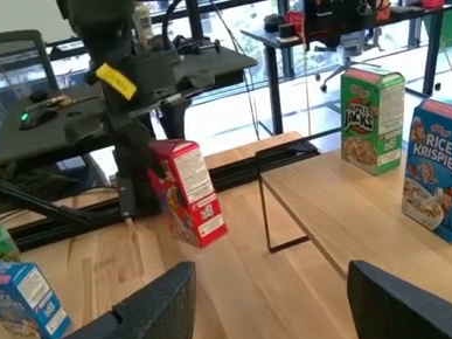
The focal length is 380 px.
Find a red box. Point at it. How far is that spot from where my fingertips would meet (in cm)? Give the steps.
Where the fingertips would meet: at (278, 275), depth ≈ 10.9 cm
Red box: at (188, 198), depth ≈ 43.2 cm
Ahead = object depth - fingertip depth = 43.2 - 10.9 = 32.3 cm
Right of the fingertips ≈ -7.0 cm
Down from the fingertips ≈ -3.3 cm
Distance = sqrt(ahead^2 + right^2 + down^2) = sqrt(32.3^2 + (-7.0)^2 + (-3.3)^2) = 33.2 cm
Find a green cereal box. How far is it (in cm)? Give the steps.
Location: (371, 85)
Edges: (373, 67), (373, 173)
Span in pixels = 173 - 67 = 106 px
Actual span ≈ 13.1 cm
Depth = focal length * actual span / span in pixels = 380 * 13.1 / 106 = 47.0 cm
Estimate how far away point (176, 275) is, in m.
0.095
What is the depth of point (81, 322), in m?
0.562
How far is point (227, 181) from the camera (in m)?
0.821
